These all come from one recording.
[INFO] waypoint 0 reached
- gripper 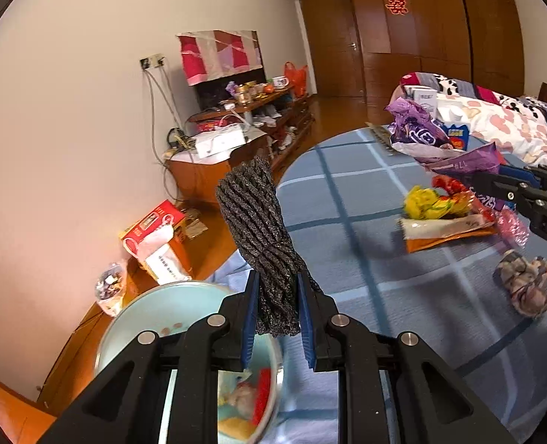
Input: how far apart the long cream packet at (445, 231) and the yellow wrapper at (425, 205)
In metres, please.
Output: 0.040 m
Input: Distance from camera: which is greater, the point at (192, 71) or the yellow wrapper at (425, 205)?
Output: the point at (192, 71)
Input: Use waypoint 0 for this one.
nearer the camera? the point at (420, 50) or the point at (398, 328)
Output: the point at (398, 328)
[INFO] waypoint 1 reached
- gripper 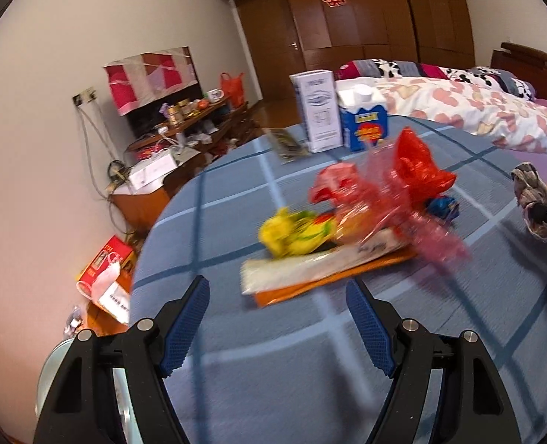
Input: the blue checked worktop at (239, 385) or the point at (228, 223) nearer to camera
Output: the blue checked worktop at (239, 385)
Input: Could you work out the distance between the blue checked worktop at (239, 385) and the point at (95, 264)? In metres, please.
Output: 1.190 m
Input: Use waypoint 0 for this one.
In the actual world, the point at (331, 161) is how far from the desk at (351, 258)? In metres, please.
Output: 0.220 m
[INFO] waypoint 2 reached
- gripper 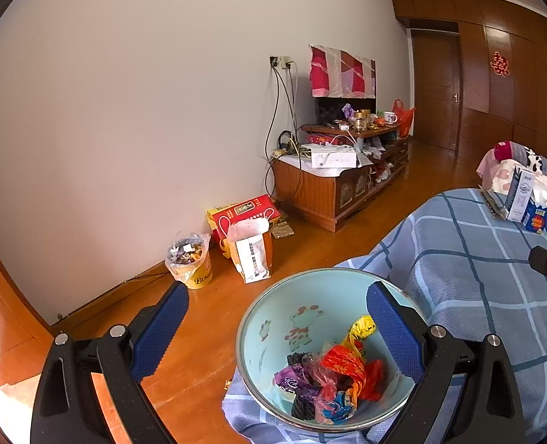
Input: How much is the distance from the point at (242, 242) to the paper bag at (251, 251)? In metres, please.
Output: 0.068 m
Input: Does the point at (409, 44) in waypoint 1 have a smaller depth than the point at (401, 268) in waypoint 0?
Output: no
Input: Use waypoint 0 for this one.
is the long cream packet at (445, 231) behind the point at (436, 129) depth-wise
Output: yes
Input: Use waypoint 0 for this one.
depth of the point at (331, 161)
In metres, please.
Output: 0.386 m
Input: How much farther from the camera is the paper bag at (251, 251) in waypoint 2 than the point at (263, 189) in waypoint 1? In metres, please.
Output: 0.713 m
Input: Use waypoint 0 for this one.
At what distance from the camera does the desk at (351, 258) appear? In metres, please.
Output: 0.222 m
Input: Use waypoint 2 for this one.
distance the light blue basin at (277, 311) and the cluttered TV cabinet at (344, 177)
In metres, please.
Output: 1.093 m
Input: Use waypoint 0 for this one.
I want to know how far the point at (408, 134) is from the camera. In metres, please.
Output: 0.169 m
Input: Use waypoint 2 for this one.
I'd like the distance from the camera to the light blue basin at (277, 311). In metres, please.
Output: 0.310 m
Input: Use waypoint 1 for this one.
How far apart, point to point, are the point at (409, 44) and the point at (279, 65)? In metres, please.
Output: 2.147 m
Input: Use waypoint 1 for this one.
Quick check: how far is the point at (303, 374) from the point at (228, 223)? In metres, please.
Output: 0.190 m
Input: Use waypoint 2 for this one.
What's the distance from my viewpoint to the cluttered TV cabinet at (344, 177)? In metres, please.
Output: 1.254 m
